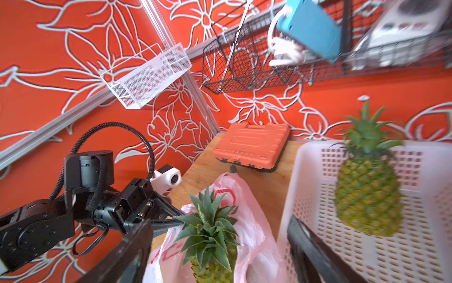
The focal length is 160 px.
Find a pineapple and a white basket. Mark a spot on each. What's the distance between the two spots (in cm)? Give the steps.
Pineapple: pixel (368, 203), depth ≈ 29.4 cm
White basket: pixel (139, 86), depth ≈ 48.4 cm
Offset across the image ≈ 58.6 cm
Depth offset = 48.4 - 29.4 = 19.0 cm
Straight-line distance = sqrt(offset across the image^2 + depth offset^2) = sqrt(58.6^2 + 19.0^2) = 61.6 cm
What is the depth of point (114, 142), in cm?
58.1
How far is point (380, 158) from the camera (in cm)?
30.1
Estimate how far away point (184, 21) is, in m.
0.59
